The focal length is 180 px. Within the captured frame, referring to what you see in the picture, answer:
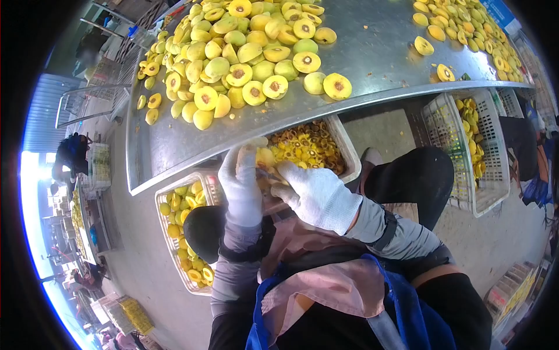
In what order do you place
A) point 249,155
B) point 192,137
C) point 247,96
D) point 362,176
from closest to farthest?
point 249,155 < point 247,96 < point 192,137 < point 362,176

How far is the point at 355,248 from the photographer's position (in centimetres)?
36.3

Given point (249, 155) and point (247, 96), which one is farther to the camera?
point (247, 96)

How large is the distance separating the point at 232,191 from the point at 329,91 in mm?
283

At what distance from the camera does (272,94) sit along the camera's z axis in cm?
37.4

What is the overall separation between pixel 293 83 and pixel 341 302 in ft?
1.49

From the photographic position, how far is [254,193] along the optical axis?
254 millimetres

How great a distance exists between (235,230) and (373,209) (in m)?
0.22

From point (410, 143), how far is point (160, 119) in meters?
1.05

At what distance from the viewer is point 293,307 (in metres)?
0.18

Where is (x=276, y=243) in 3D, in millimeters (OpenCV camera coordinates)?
(-43, 172, 438)

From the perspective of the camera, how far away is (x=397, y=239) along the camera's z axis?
23.4cm

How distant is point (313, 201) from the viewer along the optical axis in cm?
22.9

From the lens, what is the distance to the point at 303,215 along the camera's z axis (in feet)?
0.79

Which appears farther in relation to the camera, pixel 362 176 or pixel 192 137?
pixel 362 176

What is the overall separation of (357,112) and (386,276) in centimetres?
71.5

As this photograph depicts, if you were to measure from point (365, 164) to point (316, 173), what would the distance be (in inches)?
21.06

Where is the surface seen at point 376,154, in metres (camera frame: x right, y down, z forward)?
(0.351, -0.095, 0.697)

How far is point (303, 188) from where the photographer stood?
0.765 ft

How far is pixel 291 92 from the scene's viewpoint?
40.6 centimetres

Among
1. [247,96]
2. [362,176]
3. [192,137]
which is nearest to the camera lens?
[247,96]

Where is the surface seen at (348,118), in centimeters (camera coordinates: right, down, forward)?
(24.3, -25.7, 73.6)
